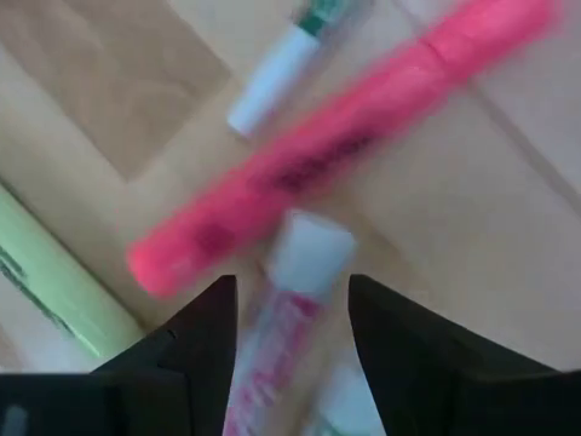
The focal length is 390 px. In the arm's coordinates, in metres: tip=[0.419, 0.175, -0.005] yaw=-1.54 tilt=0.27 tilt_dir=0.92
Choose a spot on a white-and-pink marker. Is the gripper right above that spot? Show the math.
White-and-pink marker: at (285, 309)
Going straight down, the gripper lands at: (292, 286)
Offset right in the picture ≈ -0.001 m
Offset up in the picture ≈ -0.003 m
Picture right, in the arm's axes = (cos(yaw), sin(yaw)) = (cos(-1.54), sin(-1.54)) = (0.031, -1.000)
Picture up, in the arm's axes = (-sin(yaw), cos(yaw)) = (1.000, 0.031)
Move = offset right × picture right + offset up × picture up = -0.001 × (0.031, -1.000) + (-0.003) × (1.000, 0.031) = (-0.003, 0.001) m
Target = tip + move = (0.419, 0.175) + (-0.003, 0.001) = (0.416, 0.176) m
Distance to move = √((-0.003)² + 0.001²) = 0.003 m
Lined up (within 0.02 m)? 0.003 < 0.02, so yes
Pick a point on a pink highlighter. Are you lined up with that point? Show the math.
Pink highlighter: at (338, 139)
Going straight down, the gripper lands at: (292, 286)
Offset right in the picture ≈ 0.011 m
Offset up in the picture ≈ 0.040 m
Picture right, in the arm's axes = (cos(yaw), sin(yaw)) = (cos(-1.54), sin(-1.54)) = (0.031, -1.000)
Picture up, in the arm's axes = (-sin(yaw), cos(yaw)) = (1.000, 0.031)
Move = offset right × picture right + offset up × picture up = 0.011 × (0.031, -1.000) + 0.040 × (1.000, 0.031) = (0.040, -0.010) m
Target = tip + move = (0.419, 0.175) + (0.040, -0.010) = (0.459, 0.165) m
Distance to move = √(0.040² + (-0.010)²) = 0.041 m
Lined up (within 0.02 m)? 0.041 ≥ 0.02, so no
